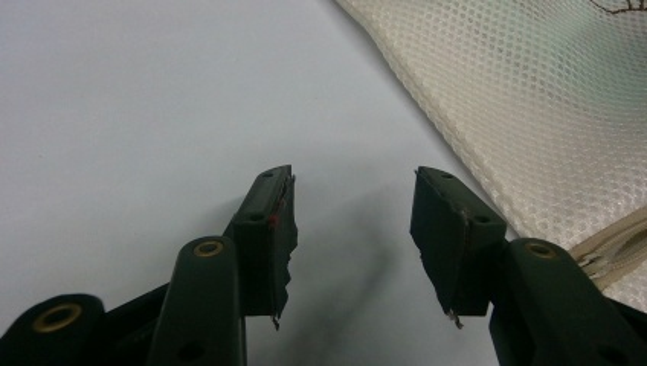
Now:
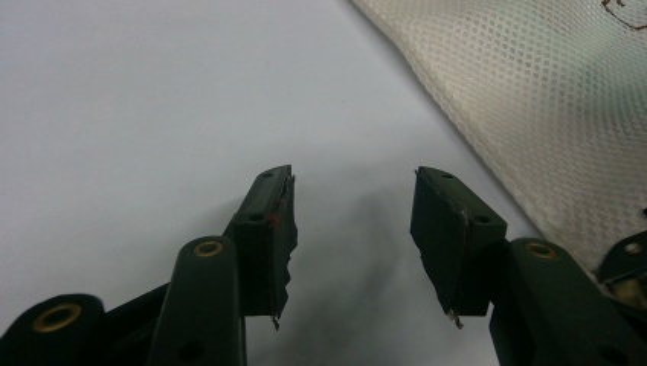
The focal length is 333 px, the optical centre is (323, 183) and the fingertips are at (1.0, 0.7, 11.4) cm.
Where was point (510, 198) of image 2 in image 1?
[488, 199]
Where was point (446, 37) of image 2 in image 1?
[417, 23]
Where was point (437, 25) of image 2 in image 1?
[408, 11]
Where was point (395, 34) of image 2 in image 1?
[366, 21]
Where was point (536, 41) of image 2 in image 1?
[508, 26]
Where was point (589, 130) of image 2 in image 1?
[561, 117]
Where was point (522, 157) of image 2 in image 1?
[498, 155]
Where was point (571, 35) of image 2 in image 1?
[544, 20]
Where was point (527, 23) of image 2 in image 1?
[499, 8]
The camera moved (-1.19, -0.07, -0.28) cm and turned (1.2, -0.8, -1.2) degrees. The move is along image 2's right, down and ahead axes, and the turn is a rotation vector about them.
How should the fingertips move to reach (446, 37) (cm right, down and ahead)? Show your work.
Same point in image 1: (417, 23)
Lens distortion: small
Corrected for the turn = (417, 23) rotated by (-1.2, 0.8, 1.2) degrees = (424, 33)
Parallax in x = 424 - 446 = -22 px
Pixels from centre = 424 - 323 = 101 px
Depth = (focal length * move right - pixels from centre * move ahead) / parallax = (333 * (-1.19) - 101 * (-0.28)) / (-22) = (-396.27 - (-28.28)) / (-22) = -367.99 / (-22) = 16.7 cm
Right of the camera = (x - centre x) * depth / focal length = (446 - 323) * 16.7 / 333 = 6.2 cm
Down from the camera = (y - centre y) * depth / focal length = (37 - 183) * 16.7 / 333 = -7.3 cm
From the fingertips = (right, down, depth) - fingertips = (6.2, -7.3, 16.7) - (1.0, 0.7, 11.4) = (5.2, -8.0, 5.3) cm
Between the fingers? no
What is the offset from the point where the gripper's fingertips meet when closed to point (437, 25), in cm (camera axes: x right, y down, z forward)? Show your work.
Same point in image 1: (408, 11)
Lens distortion: small
Corrected for the turn = (408, 11) rotated by (-1.2, 0.8, 1.2) degrees = (416, 21)
Parallax in x = 416 - 437 = -21 px
Pixels from centre = 416 - 323 = 93 px
Depth = (focal length * move right - pixels from centre * move ahead) / parallax = (333 * (-1.19) - 93 * (-0.28)) / (-21) = (-396.27 - (-26.04)) / (-21) = -370.23 / (-21) = 17.6 cm
Right of the camera: about 6.1 cm
Down from the camera: about -8.5 cm
From the fingertips = (right, down, depth) - fingertips = (6.1, -8.5, 17.6) - (1.0, 0.7, 11.4) = (5.1, -9.2, 6.2) cm
Between the fingers? no
